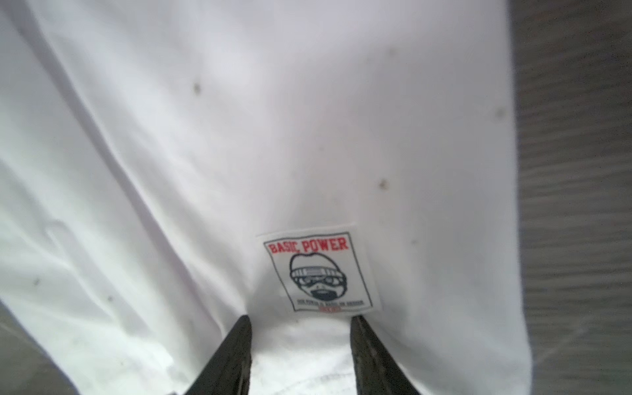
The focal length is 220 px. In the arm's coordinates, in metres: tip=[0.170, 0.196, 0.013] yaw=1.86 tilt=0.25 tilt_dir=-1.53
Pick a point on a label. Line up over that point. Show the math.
Label: at (321, 273)
Going straight down, the gripper lands at: (302, 320)
Error right in the picture ≈ 0.007 m
Error up in the picture ≈ 0.025 m
Picture right, in the arm's axes = (cos(yaw), sin(yaw)) = (cos(1.86), sin(1.86)) = (-0.285, 0.958)
Picture up, in the arm's axes = (-sin(yaw), cos(yaw)) = (-0.958, -0.285)
Move = error right × picture right + error up × picture up = 0.007 × (-0.285, 0.958) + 0.025 × (-0.958, -0.285) = (-0.026, 0.000) m
Target = tip + move = (0.170, 0.196) + (-0.026, 0.000) = (0.144, 0.196) m
Distance to move = √((-0.026)² + 0.000²) = 0.026 m
Lined up already (within 0.02 m)? 0.026 ≥ 0.02, so no
